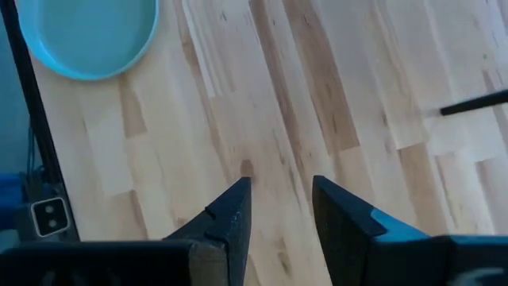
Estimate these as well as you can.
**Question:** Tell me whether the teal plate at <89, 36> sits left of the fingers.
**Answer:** Yes

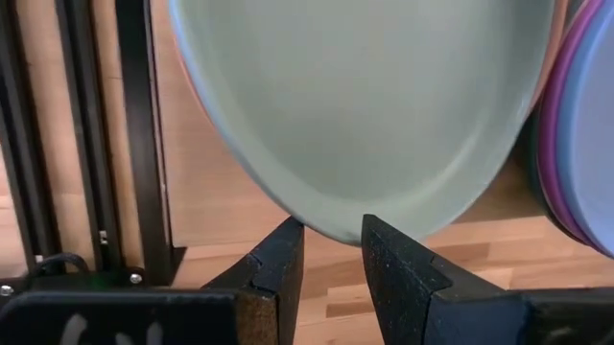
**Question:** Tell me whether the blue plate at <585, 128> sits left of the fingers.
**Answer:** No

